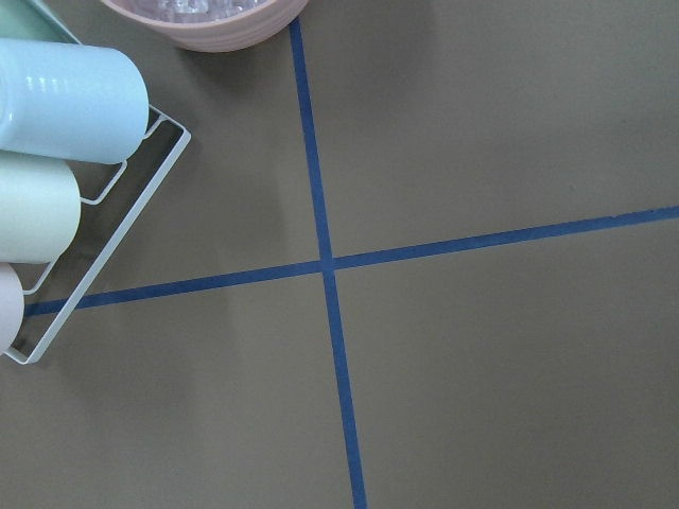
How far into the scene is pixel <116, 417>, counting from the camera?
Depth: 39.3 cm.
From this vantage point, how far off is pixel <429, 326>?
The camera is 39.5 cm from pixel <429, 326>.
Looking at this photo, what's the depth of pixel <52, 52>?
About 27.5 cm from the camera.
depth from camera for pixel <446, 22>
That's 42.0 cm.
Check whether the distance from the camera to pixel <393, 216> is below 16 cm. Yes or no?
No.
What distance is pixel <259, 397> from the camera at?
The camera is 39.2 cm from pixel <259, 397>.
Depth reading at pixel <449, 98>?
It's roughly 41.4 cm from the lens.
